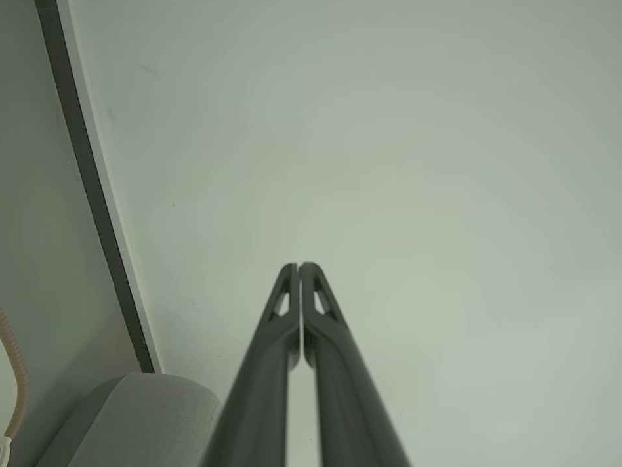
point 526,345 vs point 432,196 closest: point 432,196
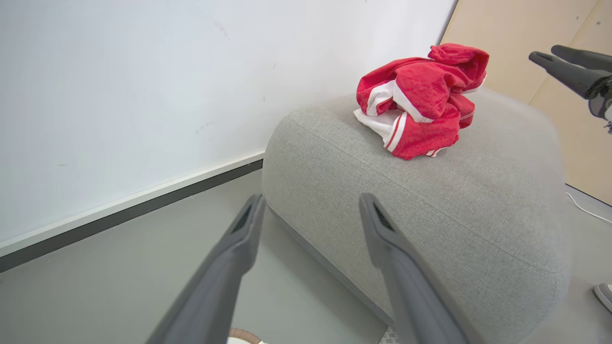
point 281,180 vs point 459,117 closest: point 459,117
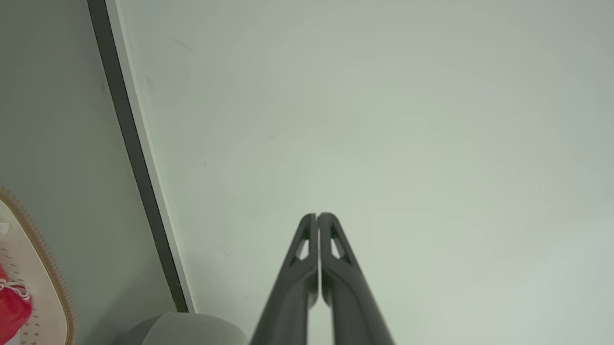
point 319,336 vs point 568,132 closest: point 568,132
